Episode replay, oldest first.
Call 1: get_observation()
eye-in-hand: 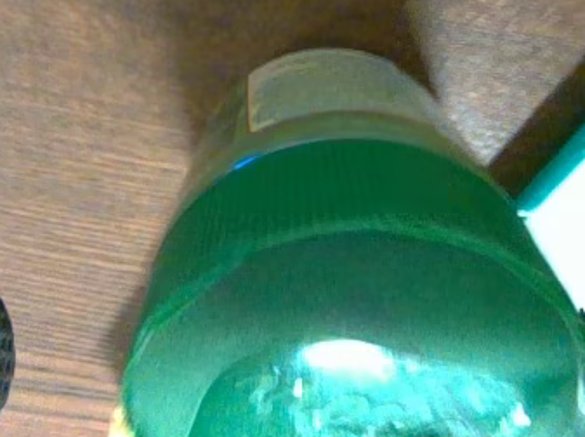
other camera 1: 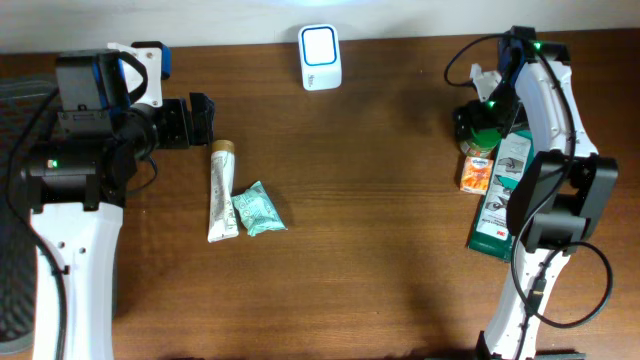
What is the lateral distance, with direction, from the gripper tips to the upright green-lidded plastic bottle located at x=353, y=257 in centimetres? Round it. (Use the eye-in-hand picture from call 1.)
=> 1 centimetre to the right
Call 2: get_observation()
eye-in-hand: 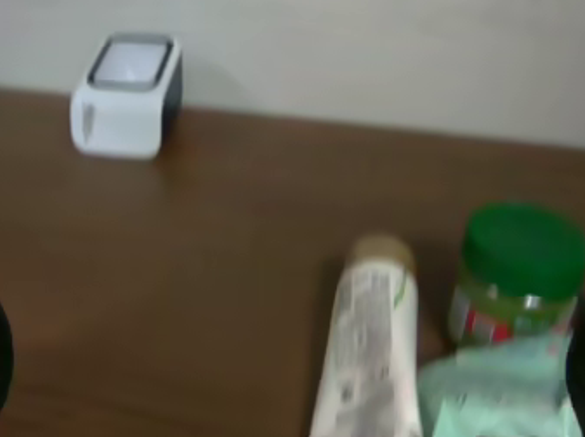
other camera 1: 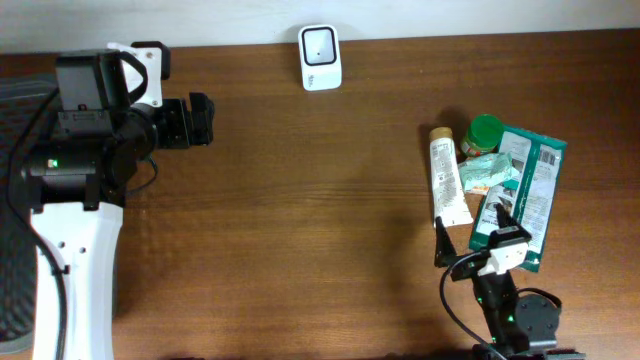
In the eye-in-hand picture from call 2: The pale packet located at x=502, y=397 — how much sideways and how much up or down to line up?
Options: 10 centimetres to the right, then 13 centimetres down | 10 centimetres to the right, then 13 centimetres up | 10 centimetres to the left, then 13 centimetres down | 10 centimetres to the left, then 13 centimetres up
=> 10 centimetres to the right, then 13 centimetres down
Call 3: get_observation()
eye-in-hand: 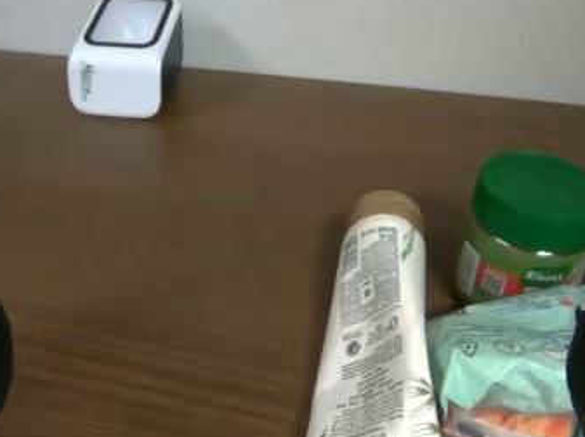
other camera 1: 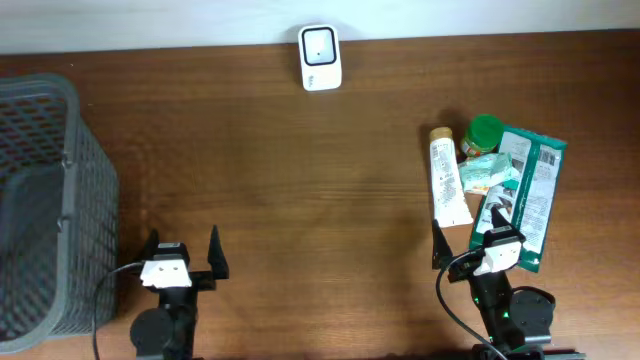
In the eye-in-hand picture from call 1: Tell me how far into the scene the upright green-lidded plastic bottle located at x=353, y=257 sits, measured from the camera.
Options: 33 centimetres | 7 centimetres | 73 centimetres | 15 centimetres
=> 7 centimetres
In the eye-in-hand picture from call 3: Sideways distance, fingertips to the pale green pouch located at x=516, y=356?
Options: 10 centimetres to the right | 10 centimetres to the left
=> 10 centimetres to the right
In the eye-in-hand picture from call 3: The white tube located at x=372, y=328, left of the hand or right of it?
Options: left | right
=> right
